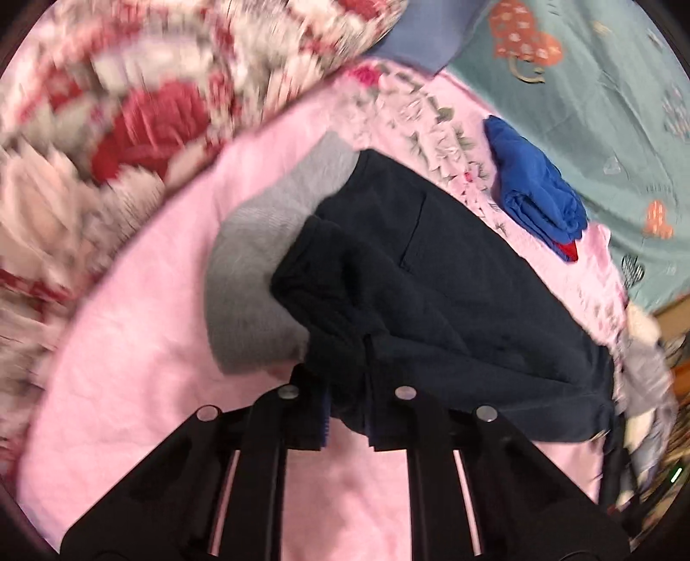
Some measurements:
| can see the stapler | No. |
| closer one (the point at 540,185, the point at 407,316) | point at 407,316 |
